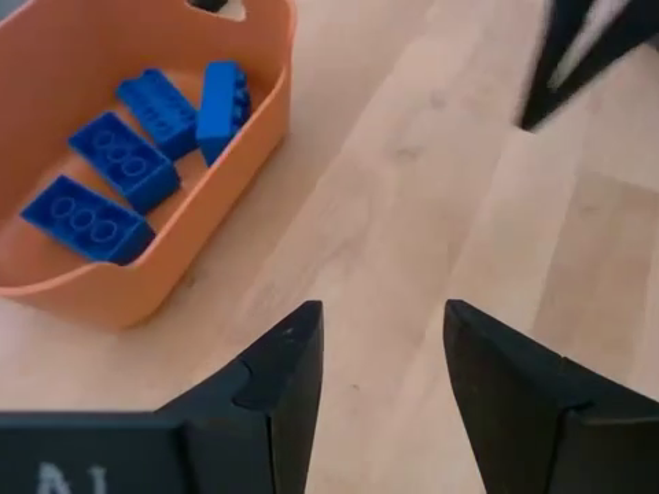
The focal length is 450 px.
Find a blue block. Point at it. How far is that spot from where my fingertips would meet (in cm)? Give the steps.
Where the fingertips would meet: at (382, 329), depth ~ 11.0 cm
Blue block: at (137, 170), depth ~ 25.4 cm
Forward = object depth - fingertip depth = 25.4 - 11.0 = 14.4 cm
Right of the fingertips ~ -12.7 cm
Down from the fingertips ~ -6.5 cm
Distance = sqrt(forward**2 + right**2 + down**2) = sqrt(14.4**2 + (-12.7)**2 + (-6.5)**2) = 20.3 cm
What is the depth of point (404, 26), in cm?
34.3
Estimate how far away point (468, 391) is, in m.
0.090
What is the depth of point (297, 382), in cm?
7.6
